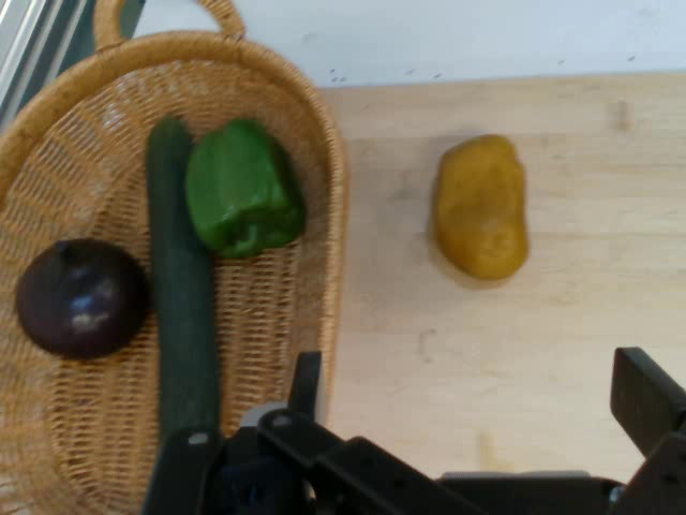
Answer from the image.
| the cucumber near (182, 302) observed depth (centimetres) | 40.6 |
| the board near (579, 321) camera distance (centimetres) | 39.9 |
| depth at point (325, 25) (centimetres) | 53.5 |
| point (374, 180) or the potato near (479, 206) nearer camera | potato near (479, 206) |
| farther item, point (326, 56) vs point (634, 325) | point (326, 56) |
